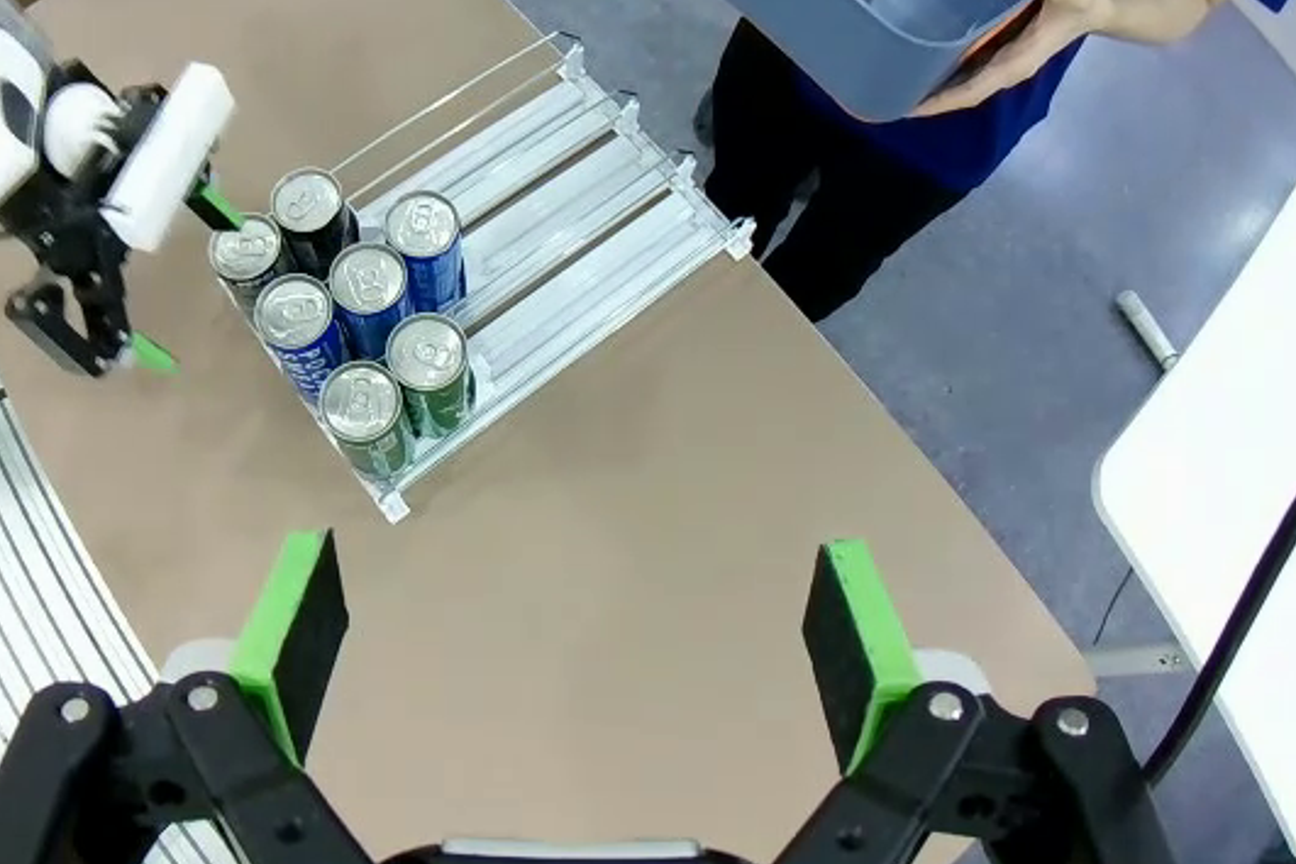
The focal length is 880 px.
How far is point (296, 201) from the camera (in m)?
0.60
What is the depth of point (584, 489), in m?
0.66
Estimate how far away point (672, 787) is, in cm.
58.2
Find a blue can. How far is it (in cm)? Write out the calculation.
Pixel: (294, 316)
Edge pixels: (275, 355), (334, 314)
Span in the image = sqrt((334 - 275)**2 + (355 - 314)**2) = 72 px
Real span ~ 4.7 cm
Depth = focal length * real span / span in the image = 880 * 4.7 / 72 = 57.4 cm
